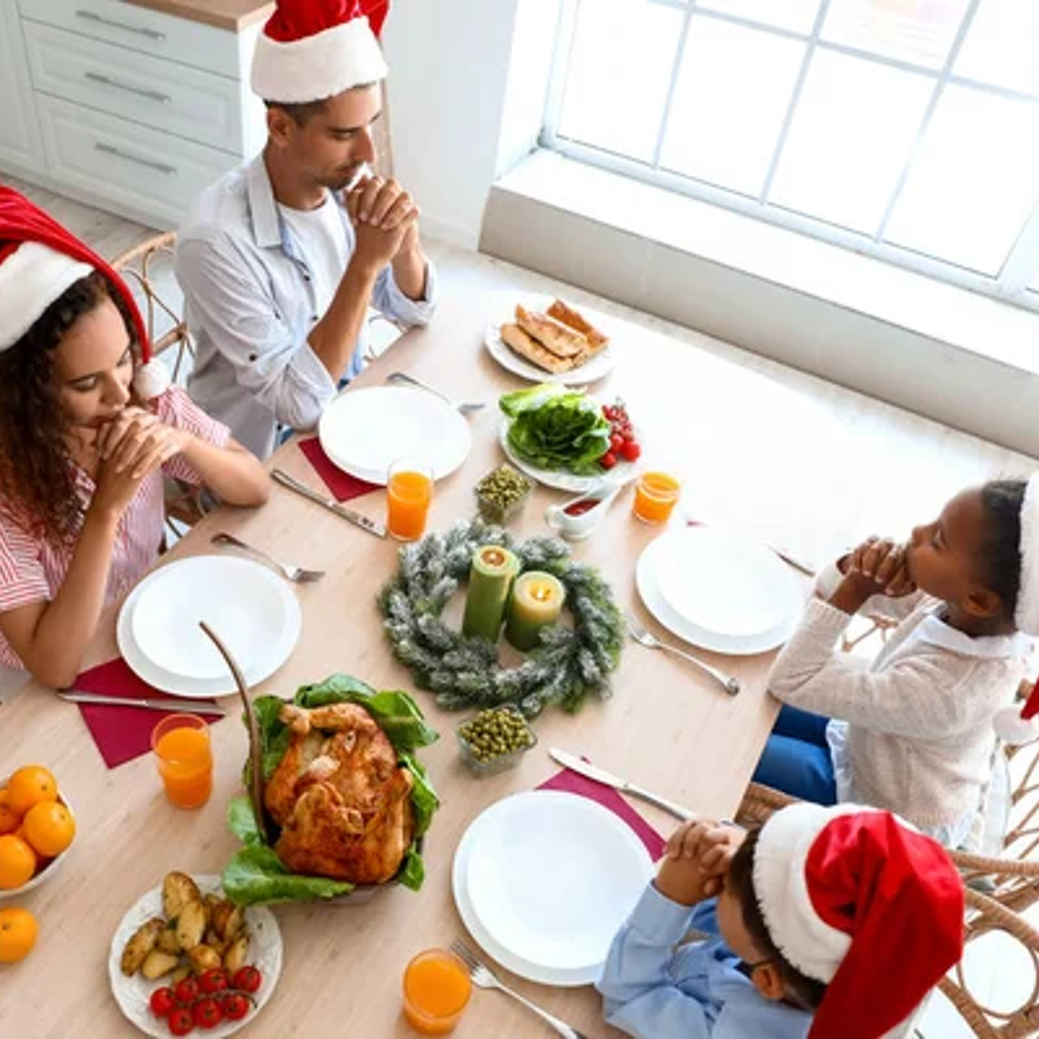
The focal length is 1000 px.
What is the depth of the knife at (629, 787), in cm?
129.2
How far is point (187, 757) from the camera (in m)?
1.21
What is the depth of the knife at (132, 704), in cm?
132.7
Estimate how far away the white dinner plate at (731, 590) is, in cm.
154.9
